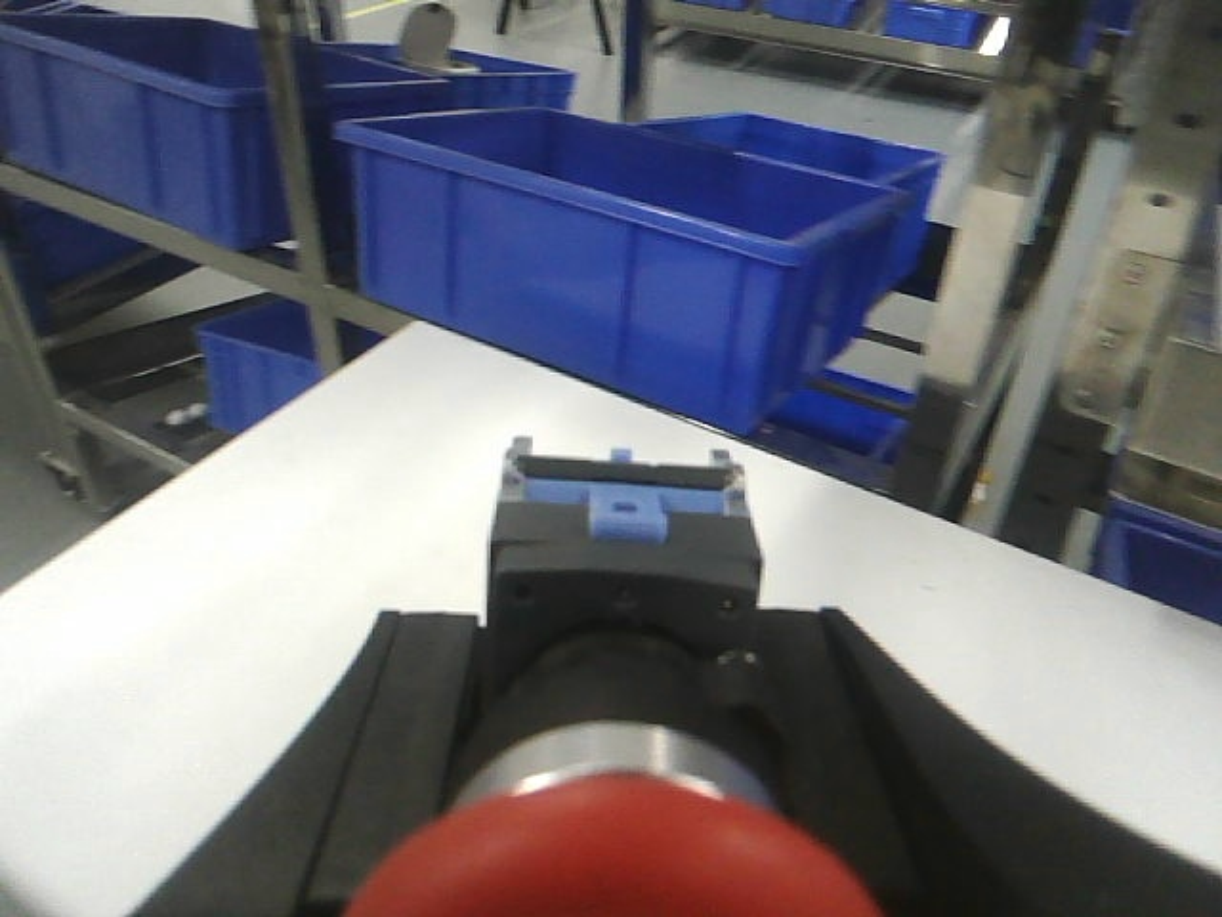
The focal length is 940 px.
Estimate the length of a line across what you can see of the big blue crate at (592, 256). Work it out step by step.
Actual size ~ 46.9 cm
Opposite edges: (360, 200), (837, 315)
Size in the image = sqrt((837 - 360)**2 + (315 - 200)**2) = 491 px
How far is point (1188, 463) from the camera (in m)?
0.531
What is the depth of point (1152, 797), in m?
0.490
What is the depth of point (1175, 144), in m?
0.573
